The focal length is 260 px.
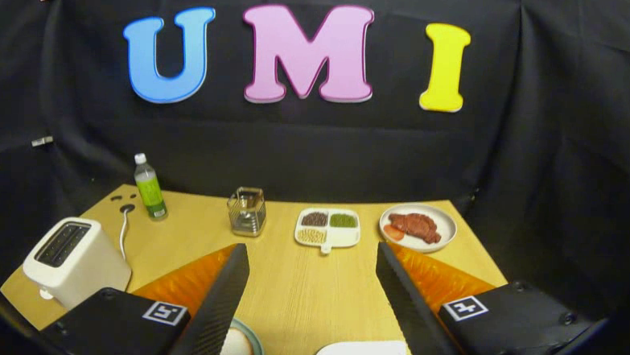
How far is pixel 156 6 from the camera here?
553mm

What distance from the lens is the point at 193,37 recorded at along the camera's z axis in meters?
0.617

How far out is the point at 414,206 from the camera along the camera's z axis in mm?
716

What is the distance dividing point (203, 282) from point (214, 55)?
2.454 ft

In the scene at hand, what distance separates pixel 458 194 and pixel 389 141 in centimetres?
39.6

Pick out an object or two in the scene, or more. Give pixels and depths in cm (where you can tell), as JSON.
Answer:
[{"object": "toaster", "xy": [74, 258]}, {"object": "tabletop", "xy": [291, 295], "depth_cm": 47.1}]

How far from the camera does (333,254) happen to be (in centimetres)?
58.9

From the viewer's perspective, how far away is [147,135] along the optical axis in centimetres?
77.5

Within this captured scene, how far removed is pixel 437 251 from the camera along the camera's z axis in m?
0.567

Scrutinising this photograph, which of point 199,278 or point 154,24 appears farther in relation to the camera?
point 154,24

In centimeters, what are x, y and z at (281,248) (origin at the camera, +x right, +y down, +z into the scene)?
(-8.0, 19.7, 61.1)

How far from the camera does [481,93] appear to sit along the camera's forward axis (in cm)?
71.9

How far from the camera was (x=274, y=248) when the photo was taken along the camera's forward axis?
24.07 inches

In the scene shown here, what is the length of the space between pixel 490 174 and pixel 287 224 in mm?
795

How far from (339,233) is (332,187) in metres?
0.246

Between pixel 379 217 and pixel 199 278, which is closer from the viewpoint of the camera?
pixel 199 278

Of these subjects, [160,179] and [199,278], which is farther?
[160,179]

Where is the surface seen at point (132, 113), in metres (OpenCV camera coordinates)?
(-0.639, -0.233, 0.734)
